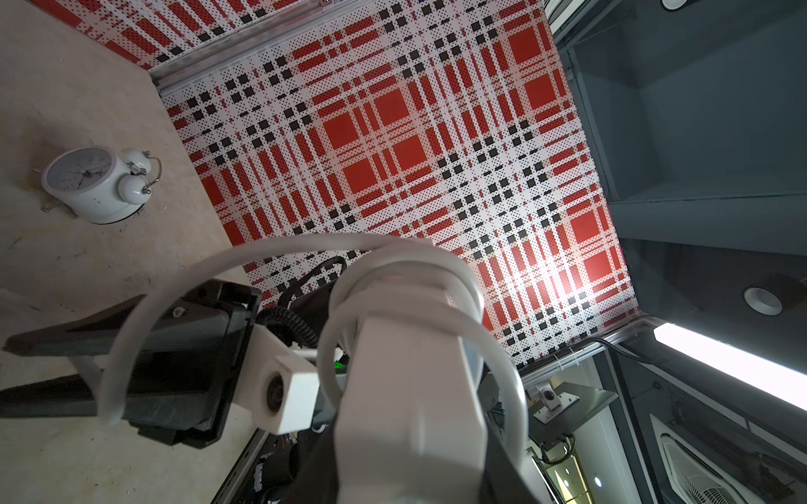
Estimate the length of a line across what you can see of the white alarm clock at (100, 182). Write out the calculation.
True size ≈ 8.8 cm
Edges: (97, 223), (104, 147)
Size in pixels = √((104 − 97)² + (223 − 147)²) = 76 px
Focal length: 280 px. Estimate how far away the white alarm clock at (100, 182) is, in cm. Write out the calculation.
Distance = focal length × true size / size in pixels = 280 × 8.8 / 76 = 32.4 cm
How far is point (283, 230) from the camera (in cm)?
74.1
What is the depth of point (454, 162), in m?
0.748
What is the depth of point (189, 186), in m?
0.594
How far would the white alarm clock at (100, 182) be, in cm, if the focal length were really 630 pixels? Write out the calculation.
Distance = focal length × true size / size in pixels = 630 × 8.8 / 76 = 72.9 cm
